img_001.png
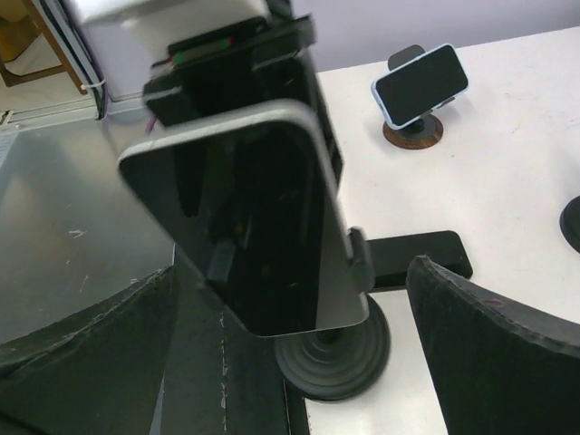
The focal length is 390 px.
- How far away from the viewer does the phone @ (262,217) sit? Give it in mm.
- 150 mm
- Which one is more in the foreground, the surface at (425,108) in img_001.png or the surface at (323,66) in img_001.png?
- the surface at (425,108) in img_001.png
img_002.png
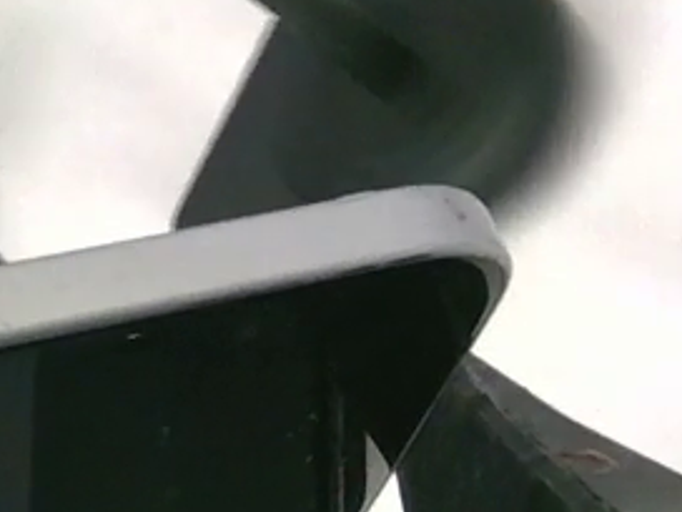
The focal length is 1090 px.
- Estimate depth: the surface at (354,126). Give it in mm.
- 421 mm
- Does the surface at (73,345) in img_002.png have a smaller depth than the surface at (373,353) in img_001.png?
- yep
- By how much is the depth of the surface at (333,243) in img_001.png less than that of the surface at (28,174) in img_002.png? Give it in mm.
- 393 mm
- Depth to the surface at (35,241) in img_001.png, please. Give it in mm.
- 575 mm
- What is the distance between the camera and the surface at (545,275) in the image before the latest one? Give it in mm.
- 440 mm
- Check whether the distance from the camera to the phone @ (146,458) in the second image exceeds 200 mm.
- nope
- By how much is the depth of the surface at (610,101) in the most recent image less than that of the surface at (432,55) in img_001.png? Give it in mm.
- 176 mm
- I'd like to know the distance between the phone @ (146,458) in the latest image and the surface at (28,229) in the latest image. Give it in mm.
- 454 mm
